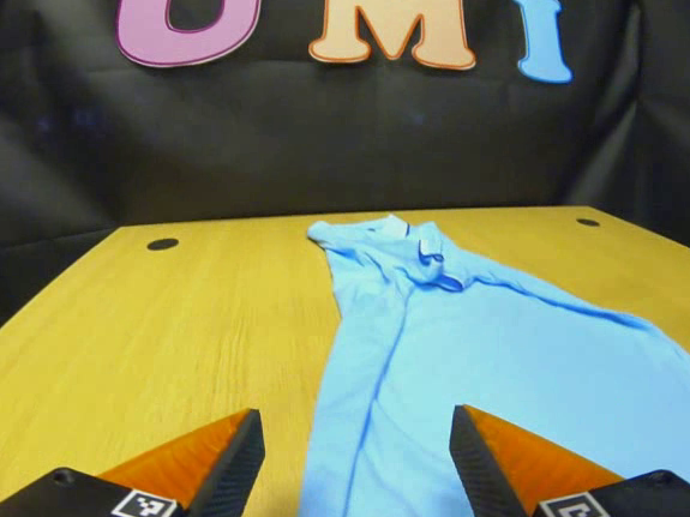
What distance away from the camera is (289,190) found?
70.3cm

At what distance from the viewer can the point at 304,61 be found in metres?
0.616

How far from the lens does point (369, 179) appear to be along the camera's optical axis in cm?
72.1

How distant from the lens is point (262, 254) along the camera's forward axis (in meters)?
0.533

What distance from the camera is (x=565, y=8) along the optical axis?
2.038 ft

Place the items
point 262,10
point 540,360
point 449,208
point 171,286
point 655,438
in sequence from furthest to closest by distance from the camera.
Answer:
point 449,208 → point 262,10 → point 171,286 → point 540,360 → point 655,438

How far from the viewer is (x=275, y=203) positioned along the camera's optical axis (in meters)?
0.707

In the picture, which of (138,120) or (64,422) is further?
(138,120)

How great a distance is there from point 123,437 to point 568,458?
26.0 centimetres

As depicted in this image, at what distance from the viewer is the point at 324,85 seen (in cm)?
64.0

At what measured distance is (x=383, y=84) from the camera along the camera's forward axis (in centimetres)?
65.5

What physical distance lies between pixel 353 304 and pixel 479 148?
21.37 inches

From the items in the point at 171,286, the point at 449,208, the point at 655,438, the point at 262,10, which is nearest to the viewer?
the point at 655,438

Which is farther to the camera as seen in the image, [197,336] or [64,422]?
[197,336]

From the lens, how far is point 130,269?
483 mm

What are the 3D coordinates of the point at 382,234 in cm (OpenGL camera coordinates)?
(5.8, 4.3, -59.4)

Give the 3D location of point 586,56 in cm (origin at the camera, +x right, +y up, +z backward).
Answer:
(57.8, 56.2, -67.3)

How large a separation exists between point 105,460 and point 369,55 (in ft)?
2.496

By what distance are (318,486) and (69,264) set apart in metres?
0.747

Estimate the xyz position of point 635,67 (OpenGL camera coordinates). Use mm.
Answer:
(772, 590, -685)

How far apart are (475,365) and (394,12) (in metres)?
0.712

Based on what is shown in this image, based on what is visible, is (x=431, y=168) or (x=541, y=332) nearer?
(x=541, y=332)

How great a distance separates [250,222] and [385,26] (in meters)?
0.500
